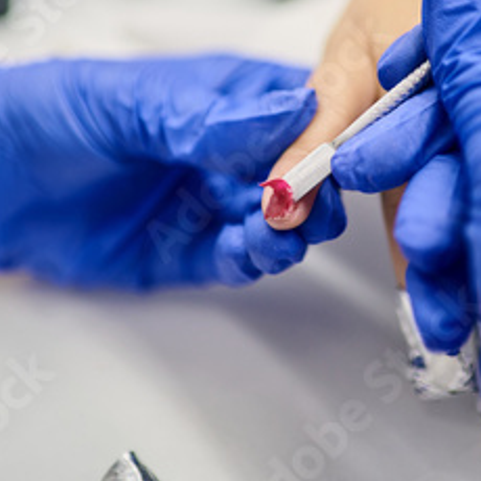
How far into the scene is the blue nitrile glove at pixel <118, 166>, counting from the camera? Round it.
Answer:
around 0.35 m
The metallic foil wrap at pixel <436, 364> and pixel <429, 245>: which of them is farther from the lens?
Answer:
the metallic foil wrap at pixel <436, 364>
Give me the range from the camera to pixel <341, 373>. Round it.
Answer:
around 0.31 m
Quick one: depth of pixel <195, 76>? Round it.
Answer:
around 0.34 m
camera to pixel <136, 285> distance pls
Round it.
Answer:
around 0.35 m
